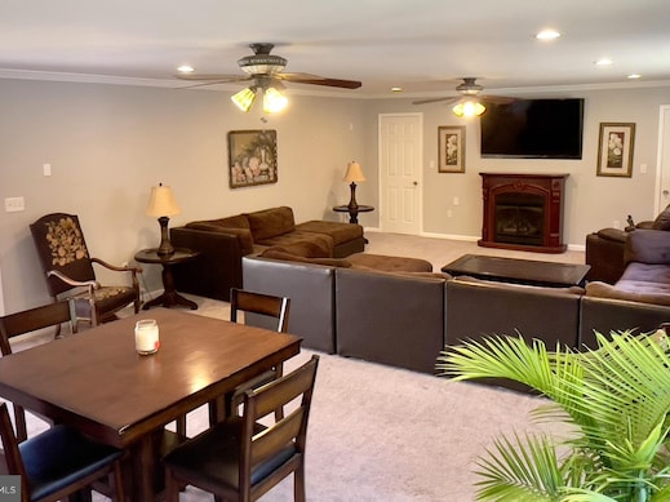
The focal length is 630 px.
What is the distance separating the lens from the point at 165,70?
18.4 feet

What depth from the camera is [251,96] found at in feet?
13.2

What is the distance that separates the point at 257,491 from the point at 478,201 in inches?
300

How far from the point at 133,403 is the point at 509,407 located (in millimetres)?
2517

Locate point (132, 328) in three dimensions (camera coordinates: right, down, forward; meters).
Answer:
(-1.02, 0.39, 3.20)

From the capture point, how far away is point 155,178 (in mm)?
6723

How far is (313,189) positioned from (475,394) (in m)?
5.54

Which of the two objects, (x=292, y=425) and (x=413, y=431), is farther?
(x=413, y=431)

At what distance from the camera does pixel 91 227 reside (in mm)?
6118

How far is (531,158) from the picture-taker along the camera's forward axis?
8.89 meters

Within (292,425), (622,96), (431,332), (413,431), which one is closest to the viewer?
(292,425)

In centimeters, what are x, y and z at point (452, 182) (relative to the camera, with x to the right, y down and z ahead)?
(181, -105, 966)

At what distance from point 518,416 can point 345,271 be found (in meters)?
1.58

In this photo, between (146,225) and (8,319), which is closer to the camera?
(8,319)

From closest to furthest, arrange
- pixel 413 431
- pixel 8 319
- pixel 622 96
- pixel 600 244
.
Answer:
pixel 8 319
pixel 413 431
pixel 600 244
pixel 622 96

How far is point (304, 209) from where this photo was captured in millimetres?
9110

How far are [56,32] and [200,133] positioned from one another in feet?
12.5

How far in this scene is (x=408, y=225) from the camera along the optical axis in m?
10.3

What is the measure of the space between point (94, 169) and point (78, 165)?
0.59ft

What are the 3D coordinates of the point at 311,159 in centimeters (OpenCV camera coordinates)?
(-33, -132, 912)

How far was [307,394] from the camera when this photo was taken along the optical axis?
250 cm

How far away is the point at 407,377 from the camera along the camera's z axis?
4.46 metres

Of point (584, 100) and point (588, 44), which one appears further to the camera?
point (584, 100)
